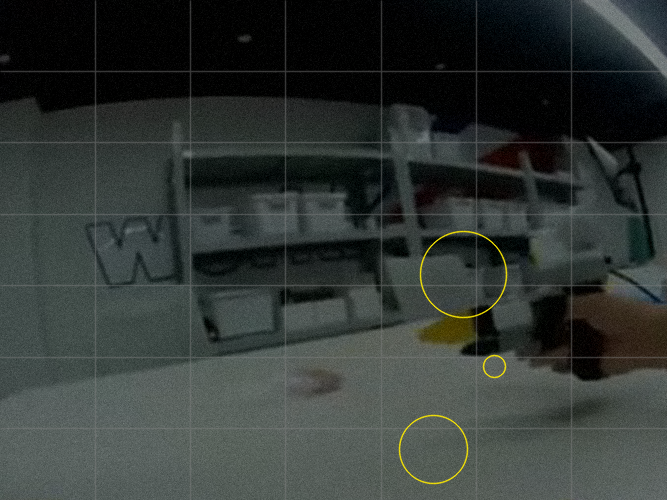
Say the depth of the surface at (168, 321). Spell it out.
One hundred forty-seven centimetres.
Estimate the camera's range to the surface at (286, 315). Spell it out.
Three hundred two centimetres.
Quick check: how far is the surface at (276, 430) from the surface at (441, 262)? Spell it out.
One hundred fifty-nine centimetres.
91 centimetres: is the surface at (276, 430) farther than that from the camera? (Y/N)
N.
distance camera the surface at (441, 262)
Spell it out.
One hundred eighty-eight centimetres.
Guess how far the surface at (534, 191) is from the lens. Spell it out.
Three hundred sixty-nine centimetres.
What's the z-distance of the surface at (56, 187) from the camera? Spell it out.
Two hundred seventy centimetres.
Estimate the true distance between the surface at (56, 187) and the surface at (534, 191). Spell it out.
Four hundred sixteen centimetres.
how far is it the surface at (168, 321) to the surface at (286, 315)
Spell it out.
One hundred fifty-nine centimetres.
